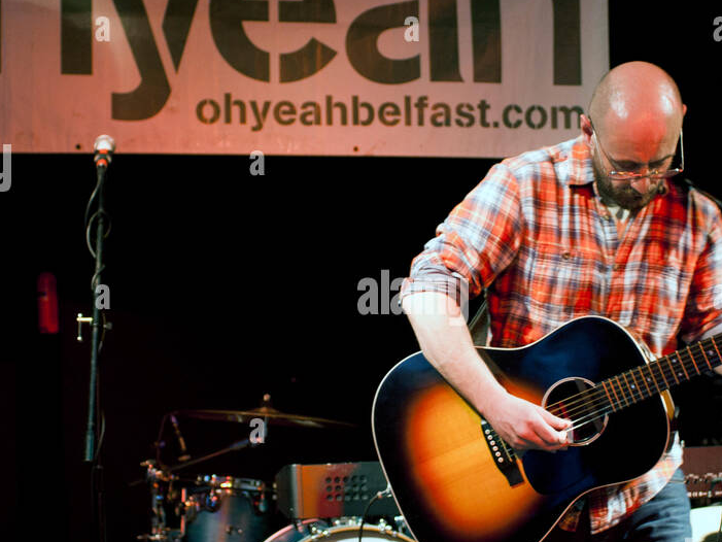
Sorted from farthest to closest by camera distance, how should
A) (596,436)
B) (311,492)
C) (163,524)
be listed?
(163,524) > (311,492) > (596,436)

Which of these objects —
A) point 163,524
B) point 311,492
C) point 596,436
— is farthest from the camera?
point 163,524

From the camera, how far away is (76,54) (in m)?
4.21

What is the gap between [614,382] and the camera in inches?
106

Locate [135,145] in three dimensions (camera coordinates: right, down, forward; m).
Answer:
(-0.85, -0.47, 4.21)

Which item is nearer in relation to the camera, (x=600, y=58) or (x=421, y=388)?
(x=421, y=388)

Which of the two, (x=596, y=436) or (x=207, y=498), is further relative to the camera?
(x=207, y=498)

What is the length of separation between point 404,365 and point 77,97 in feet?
6.28

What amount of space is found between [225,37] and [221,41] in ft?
0.06

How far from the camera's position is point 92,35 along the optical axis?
4210 mm

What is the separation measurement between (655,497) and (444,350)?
0.65 metres

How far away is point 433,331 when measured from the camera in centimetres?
269

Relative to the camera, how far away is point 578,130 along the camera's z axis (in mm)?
4360

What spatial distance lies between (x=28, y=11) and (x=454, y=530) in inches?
103

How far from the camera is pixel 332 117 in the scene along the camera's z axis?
4264mm

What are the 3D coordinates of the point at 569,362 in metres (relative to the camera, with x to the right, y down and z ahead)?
(0.54, 0.23, 2.76)

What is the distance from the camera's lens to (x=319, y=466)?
3.92m

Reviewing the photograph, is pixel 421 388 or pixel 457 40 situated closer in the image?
pixel 421 388

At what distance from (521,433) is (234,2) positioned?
2.38 m

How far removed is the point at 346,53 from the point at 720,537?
2331 mm

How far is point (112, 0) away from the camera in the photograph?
13.9 ft

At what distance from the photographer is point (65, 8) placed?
421cm

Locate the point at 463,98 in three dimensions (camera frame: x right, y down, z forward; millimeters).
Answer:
(406, -673, 4292)
